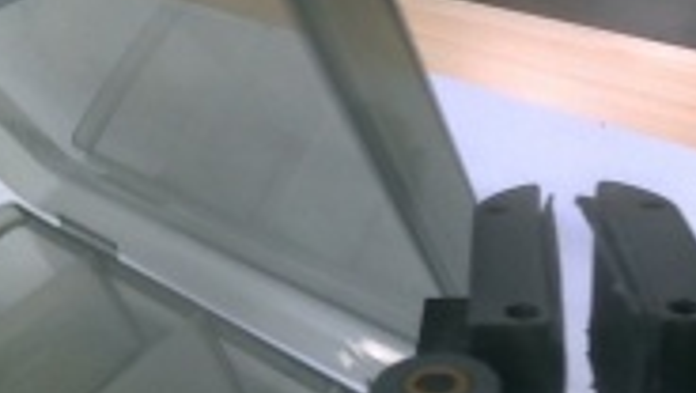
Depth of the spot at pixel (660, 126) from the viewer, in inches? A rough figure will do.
13 in
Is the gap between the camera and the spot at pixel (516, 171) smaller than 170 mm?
no
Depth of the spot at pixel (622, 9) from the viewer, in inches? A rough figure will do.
68 in
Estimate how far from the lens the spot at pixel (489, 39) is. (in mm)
432 mm
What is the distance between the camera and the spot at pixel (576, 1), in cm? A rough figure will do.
179 cm
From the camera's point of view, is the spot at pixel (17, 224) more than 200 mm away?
yes
